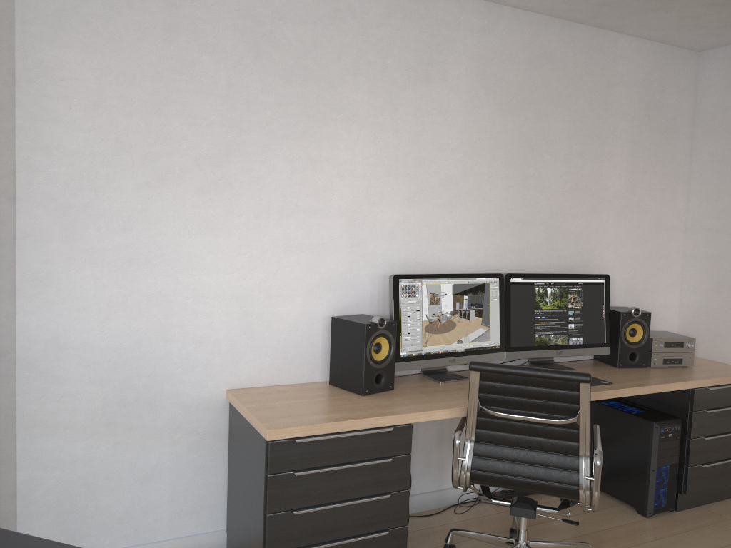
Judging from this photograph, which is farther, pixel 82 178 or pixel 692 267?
pixel 692 267

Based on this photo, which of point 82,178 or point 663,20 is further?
point 663,20

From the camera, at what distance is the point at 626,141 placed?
151 inches

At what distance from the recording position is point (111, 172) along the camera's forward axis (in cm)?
256

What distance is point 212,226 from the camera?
2761mm

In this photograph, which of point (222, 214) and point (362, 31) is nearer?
point (222, 214)

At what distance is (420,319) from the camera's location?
3085mm

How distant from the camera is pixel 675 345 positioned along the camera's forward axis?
3700 millimetres

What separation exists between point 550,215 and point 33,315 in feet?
8.75

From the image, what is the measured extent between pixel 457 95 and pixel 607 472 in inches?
90.0

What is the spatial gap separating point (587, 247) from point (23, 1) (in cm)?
308

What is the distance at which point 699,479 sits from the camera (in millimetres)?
3488

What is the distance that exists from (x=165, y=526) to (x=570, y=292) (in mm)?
2388

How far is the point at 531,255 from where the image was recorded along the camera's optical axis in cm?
358

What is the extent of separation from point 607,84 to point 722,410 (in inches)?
77.3

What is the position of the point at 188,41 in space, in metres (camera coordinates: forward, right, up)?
(2.65, -0.74, 0.97)

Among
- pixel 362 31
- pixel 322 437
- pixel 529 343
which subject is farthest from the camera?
pixel 529 343

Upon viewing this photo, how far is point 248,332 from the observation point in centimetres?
288

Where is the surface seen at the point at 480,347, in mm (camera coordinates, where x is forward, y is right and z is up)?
(3284, 594, -380)

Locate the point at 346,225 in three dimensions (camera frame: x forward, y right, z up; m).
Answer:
(3.05, -0.09, 0.23)

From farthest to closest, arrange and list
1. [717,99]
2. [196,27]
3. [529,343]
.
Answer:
[717,99]
[529,343]
[196,27]

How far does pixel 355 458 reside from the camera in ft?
8.20

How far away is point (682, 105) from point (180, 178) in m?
3.18
